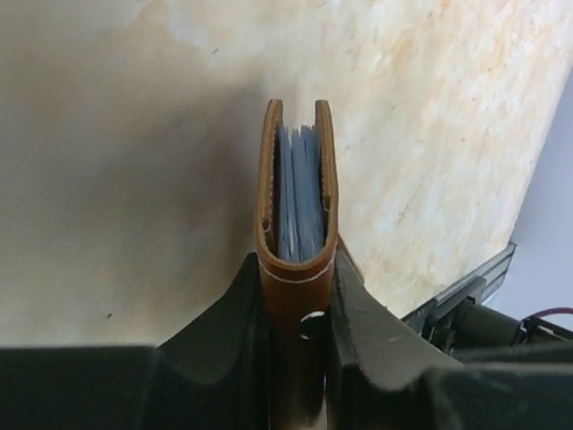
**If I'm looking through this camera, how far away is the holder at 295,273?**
About 9.7 centimetres.

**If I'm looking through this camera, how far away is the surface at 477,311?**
About 51.3 centimetres.

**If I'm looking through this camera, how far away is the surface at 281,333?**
About 10.5 centimetres.

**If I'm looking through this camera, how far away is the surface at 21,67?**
About 9.8 centimetres.

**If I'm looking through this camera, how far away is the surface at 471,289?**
About 54.6 centimetres.

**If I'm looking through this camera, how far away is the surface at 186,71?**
About 13.2 centimetres.

